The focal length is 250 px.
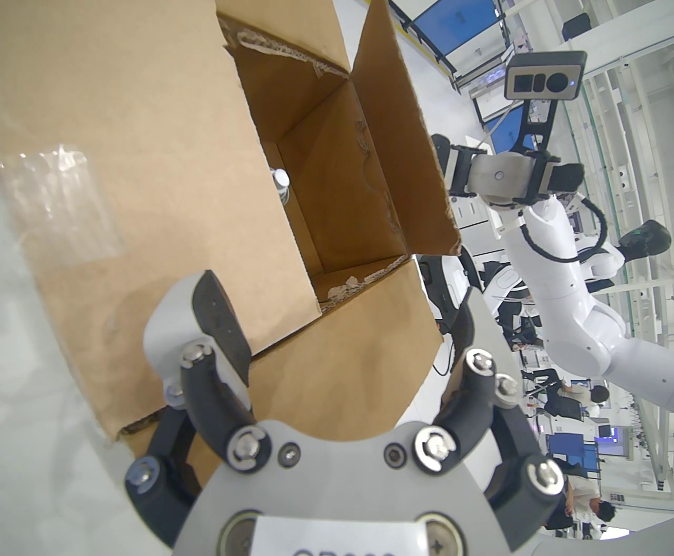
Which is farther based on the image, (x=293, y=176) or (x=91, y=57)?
(x=293, y=176)

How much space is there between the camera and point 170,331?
0.271 feet

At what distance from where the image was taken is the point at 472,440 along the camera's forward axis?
6.3 cm

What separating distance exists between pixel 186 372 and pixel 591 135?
6793 millimetres

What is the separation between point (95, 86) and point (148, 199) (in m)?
0.055

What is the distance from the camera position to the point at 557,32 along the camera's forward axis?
3664 millimetres

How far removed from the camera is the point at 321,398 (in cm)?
17.5

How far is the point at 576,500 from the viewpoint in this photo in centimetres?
339.1

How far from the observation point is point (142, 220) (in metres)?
0.118

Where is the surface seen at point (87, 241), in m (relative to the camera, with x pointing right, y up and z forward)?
(-0.109, 0.015, 0.101)

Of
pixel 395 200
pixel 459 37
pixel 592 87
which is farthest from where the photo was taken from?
pixel 592 87

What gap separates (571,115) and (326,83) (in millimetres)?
6611

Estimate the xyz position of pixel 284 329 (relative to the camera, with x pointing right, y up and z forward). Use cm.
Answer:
(-3.9, -3.5, 16.8)

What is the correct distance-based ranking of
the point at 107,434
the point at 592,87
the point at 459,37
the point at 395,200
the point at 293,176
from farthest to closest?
the point at 592,87 > the point at 459,37 > the point at 293,176 > the point at 395,200 > the point at 107,434

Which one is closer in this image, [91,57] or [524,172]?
[91,57]

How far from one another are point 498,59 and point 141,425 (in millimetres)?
5988

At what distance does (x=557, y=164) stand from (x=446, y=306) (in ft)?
5.716

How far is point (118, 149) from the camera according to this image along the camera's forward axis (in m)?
0.112

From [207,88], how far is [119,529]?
1.164ft

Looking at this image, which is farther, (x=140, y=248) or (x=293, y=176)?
(x=293, y=176)

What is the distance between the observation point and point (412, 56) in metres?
2.910

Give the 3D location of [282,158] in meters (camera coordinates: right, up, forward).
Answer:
(-0.095, 0.189, 0.391)

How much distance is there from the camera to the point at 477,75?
13.577ft
